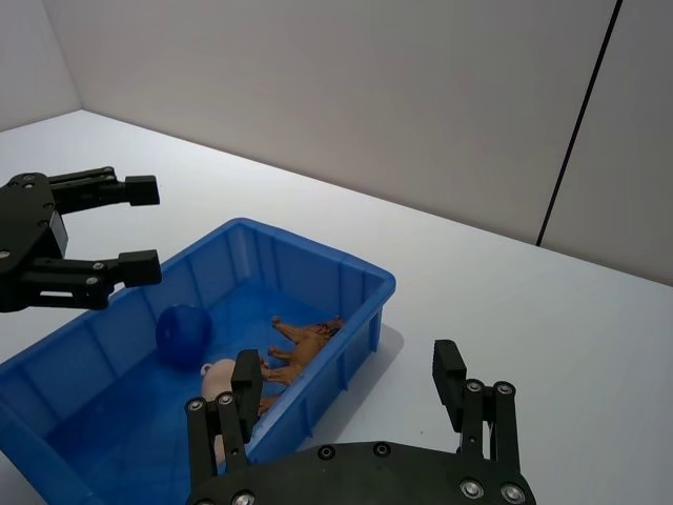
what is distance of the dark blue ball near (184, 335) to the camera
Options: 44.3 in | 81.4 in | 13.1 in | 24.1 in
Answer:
13.1 in
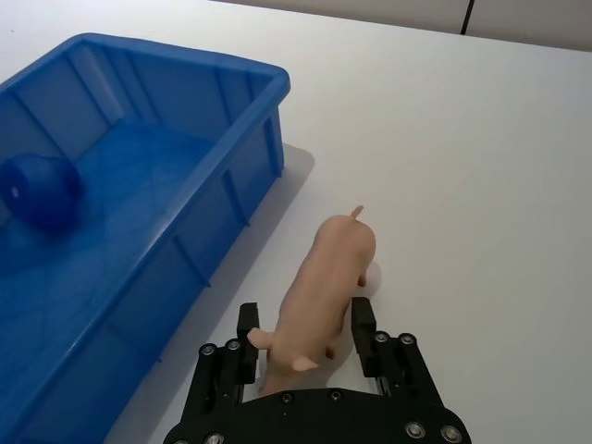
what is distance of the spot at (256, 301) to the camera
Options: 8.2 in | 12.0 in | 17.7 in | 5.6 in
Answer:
8.2 in
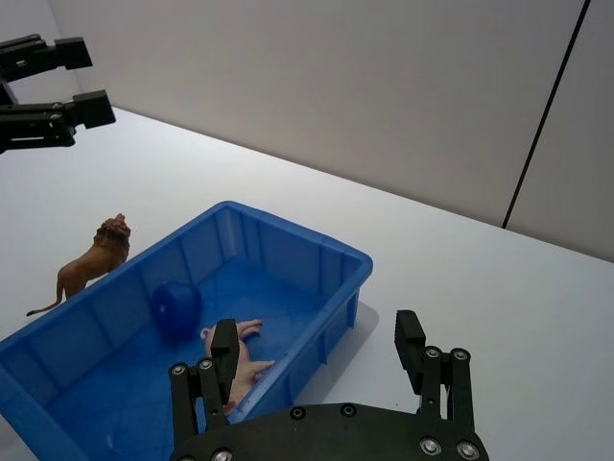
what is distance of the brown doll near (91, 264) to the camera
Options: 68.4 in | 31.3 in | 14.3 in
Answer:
14.3 in
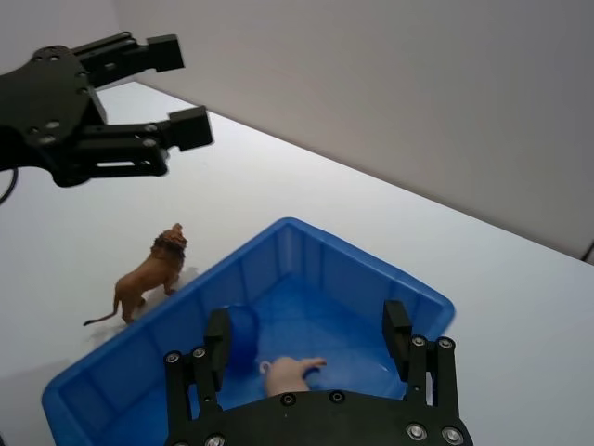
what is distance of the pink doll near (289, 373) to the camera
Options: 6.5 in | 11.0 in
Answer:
11.0 in
